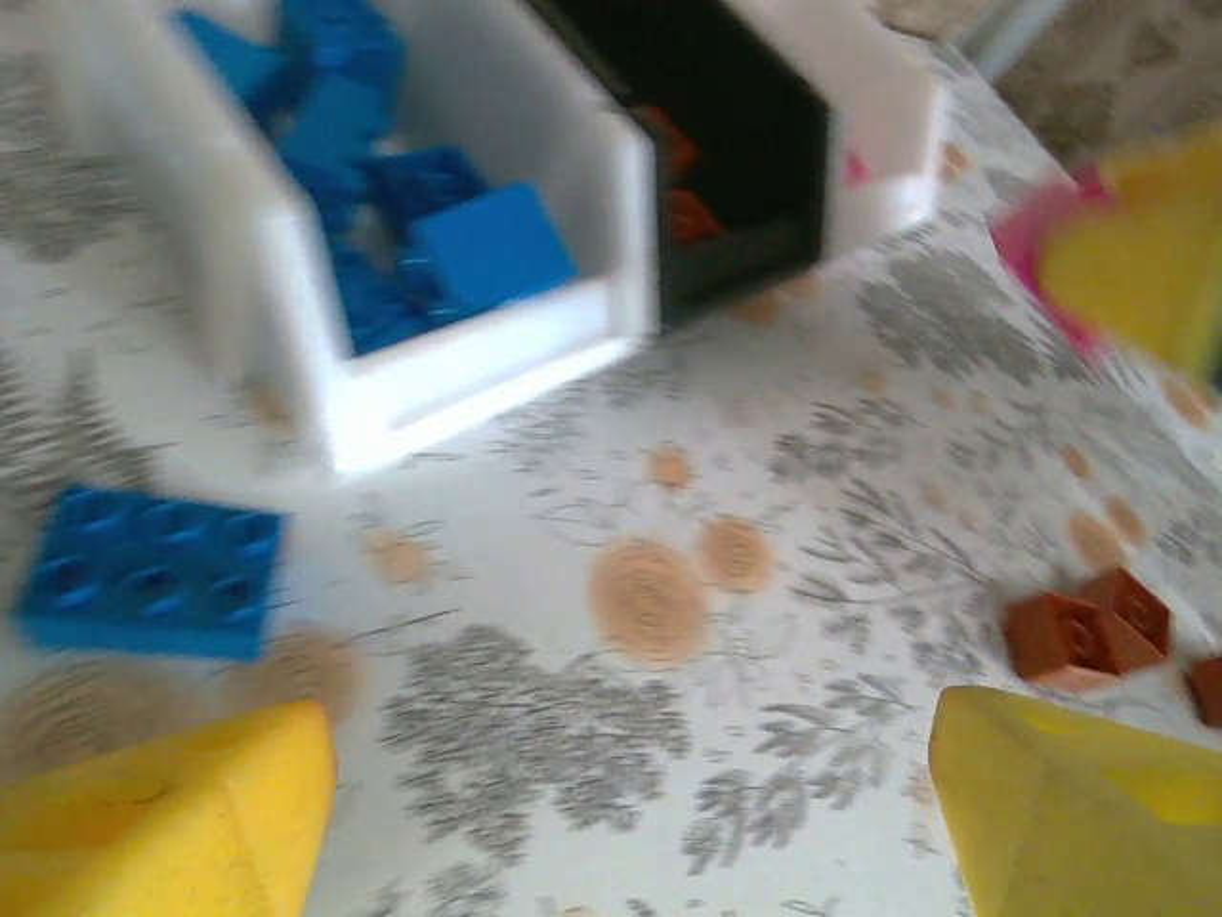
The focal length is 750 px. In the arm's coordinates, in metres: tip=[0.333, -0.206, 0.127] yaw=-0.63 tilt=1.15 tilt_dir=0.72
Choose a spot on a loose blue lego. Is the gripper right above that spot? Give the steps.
Loose blue lego: at (155, 570)
Where the gripper would land: (435, 864)
Error right in the picture ~ -0.074 m
Error up in the picture ~ 0.049 m
Picture right, in the arm's axes = (cos(yaw), sin(yaw)) = (cos(-0.63), sin(-0.63)) = (0.808, -0.589)
Picture up, in the arm's axes = (-sin(yaw), cos(yaw)) = (0.589, 0.808)
Move = error right * picture right + error up * picture up = -0.074 * (0.808, -0.589) + 0.049 * (0.589, 0.808) = (-0.031, 0.083) m
Goal = tip + move = (0.333, -0.206) + (-0.031, 0.083) = (0.302, -0.123) m
Length of the move = sqrt((-0.031)**2 + 0.083**2) = 0.089 m
Lined up (within 0.02 m)? 0.089 >= 0.02, so no
